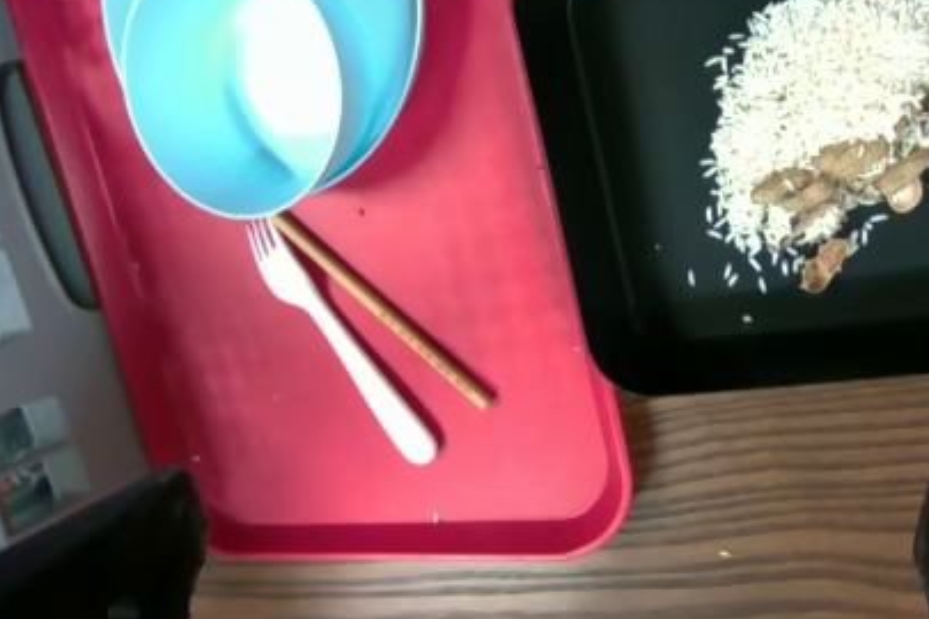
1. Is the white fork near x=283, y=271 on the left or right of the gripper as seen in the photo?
It's left for the white fork near x=283, y=271.
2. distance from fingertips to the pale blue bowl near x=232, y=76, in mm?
350 millimeters.
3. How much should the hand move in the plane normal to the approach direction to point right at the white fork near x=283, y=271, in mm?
It's 147 millimeters left and 110 millimeters down.
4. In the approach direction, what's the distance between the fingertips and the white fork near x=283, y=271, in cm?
27.5 centimeters or so.
